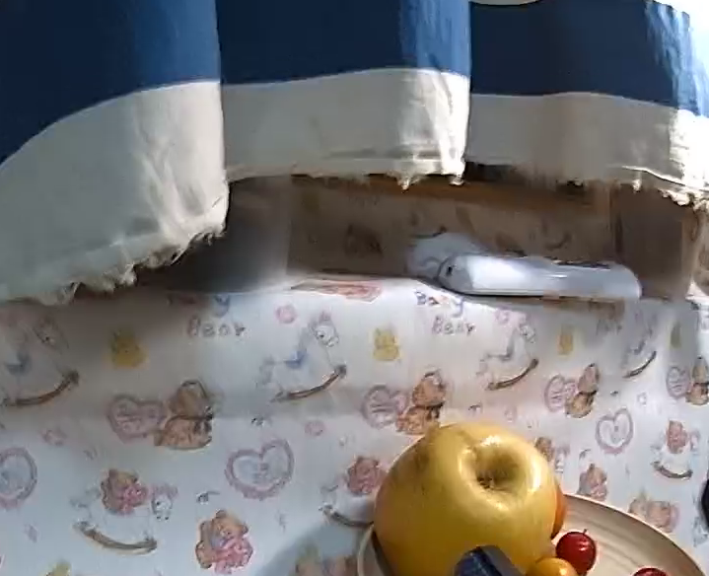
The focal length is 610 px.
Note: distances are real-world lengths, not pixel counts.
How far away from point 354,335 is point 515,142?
182mm

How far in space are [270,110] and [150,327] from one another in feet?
0.370

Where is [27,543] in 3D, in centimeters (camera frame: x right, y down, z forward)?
(-15.7, 12.5, 24.5)

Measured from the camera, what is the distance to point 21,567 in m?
0.239

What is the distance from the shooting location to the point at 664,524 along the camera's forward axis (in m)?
0.393

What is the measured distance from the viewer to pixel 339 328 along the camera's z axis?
0.995ft

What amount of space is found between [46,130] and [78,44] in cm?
2.8

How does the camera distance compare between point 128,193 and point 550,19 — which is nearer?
point 128,193

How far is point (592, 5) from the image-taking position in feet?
1.032

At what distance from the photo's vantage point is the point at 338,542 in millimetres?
312

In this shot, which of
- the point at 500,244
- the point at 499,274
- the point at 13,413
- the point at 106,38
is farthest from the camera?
the point at 500,244

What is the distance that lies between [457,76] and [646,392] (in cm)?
28.7

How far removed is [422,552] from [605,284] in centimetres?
20.9

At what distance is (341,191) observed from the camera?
1.454 feet

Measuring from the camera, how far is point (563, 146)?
354mm

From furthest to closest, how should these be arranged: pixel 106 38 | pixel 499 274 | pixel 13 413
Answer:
pixel 499 274 → pixel 13 413 → pixel 106 38

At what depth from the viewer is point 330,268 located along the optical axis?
0.386 meters

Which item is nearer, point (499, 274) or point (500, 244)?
point (499, 274)

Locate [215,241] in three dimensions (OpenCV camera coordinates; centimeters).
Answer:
(-6.7, -2.3, 29.1)

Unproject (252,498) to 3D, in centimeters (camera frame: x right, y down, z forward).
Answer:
(-5.0, 10.9, 29.7)

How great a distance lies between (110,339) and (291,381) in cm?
9.1

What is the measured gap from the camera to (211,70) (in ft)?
0.587

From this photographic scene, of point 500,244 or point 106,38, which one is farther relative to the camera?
point 500,244
